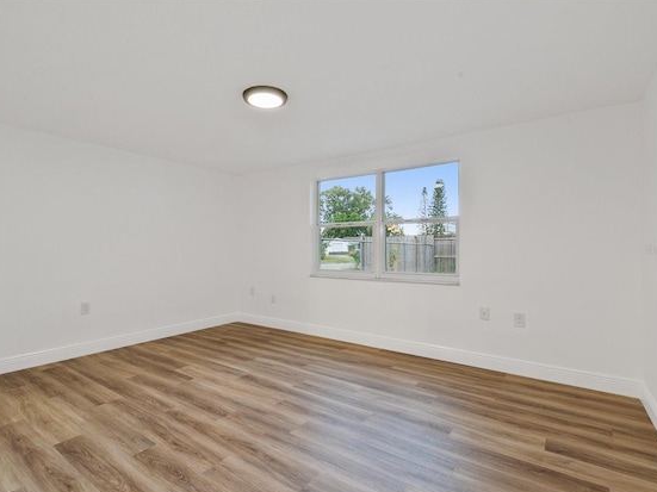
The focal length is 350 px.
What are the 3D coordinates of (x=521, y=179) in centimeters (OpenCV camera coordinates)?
(169, -59, 317)

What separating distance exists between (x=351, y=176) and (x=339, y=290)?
1390 mm

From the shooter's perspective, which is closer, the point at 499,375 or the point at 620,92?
the point at 620,92

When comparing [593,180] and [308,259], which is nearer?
[593,180]

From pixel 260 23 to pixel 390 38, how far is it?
688mm

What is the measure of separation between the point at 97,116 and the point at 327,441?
10.1 feet

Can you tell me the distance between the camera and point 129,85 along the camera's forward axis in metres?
2.33

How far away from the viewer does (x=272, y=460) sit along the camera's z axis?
181cm

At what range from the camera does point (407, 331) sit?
12.3 feet

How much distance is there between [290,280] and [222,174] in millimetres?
1849

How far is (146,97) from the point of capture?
252cm

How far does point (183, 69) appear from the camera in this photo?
2150 mm

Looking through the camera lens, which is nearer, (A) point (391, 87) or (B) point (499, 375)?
(A) point (391, 87)

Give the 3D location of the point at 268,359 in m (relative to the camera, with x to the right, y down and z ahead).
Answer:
(-0.61, 1.14, 3.47)

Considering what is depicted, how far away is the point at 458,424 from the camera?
224cm

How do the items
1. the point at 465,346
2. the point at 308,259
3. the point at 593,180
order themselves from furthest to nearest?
1. the point at 308,259
2. the point at 465,346
3. the point at 593,180

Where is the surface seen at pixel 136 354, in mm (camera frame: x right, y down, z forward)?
(-2027, 1144, 3554)

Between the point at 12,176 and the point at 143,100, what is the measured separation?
64.2 inches

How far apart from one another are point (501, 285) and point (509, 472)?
5.90 feet

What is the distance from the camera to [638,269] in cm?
276

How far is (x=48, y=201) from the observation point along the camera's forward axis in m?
3.27

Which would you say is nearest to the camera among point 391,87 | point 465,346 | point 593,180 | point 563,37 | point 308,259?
point 563,37

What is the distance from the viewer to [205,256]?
4.77m
